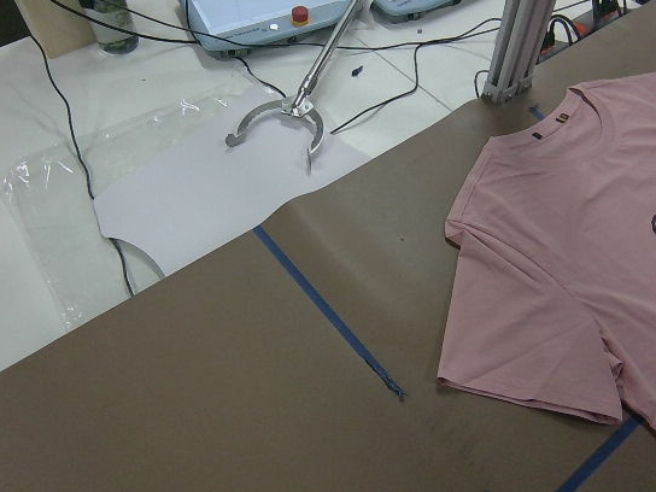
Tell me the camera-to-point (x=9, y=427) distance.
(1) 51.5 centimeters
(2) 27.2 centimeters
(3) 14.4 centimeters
(1)
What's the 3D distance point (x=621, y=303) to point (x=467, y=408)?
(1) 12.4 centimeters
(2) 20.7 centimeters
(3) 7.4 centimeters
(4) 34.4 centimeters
(2)
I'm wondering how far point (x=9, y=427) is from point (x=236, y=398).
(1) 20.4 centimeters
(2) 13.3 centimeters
(1)
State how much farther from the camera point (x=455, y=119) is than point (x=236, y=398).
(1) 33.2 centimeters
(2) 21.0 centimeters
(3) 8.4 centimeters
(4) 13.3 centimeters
(2)
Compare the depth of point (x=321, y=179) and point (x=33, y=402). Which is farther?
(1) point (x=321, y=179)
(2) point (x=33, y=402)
(1)
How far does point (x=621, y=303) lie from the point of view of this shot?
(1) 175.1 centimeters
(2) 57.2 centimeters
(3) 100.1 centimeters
(2)
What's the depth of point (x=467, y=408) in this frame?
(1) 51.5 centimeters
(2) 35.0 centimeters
(1)
